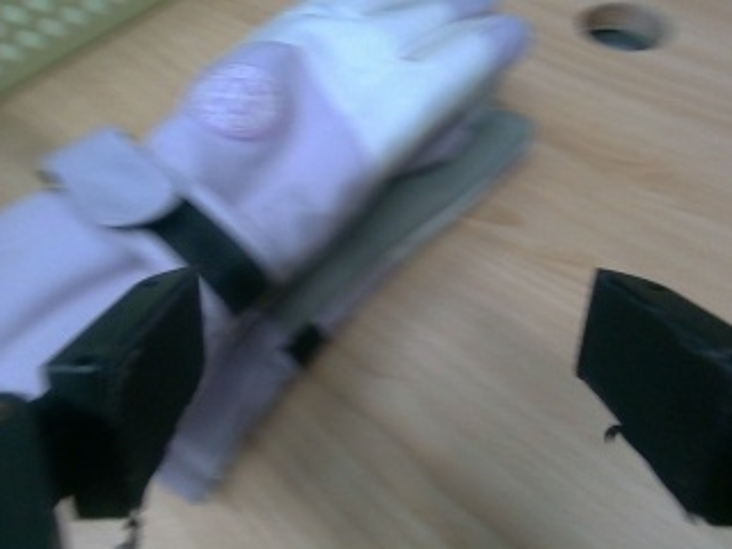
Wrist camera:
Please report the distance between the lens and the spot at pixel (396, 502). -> Approximately 16.7 cm
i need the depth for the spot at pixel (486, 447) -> Approximately 17.6 cm
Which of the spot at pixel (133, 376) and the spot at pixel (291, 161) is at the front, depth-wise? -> The spot at pixel (133, 376)
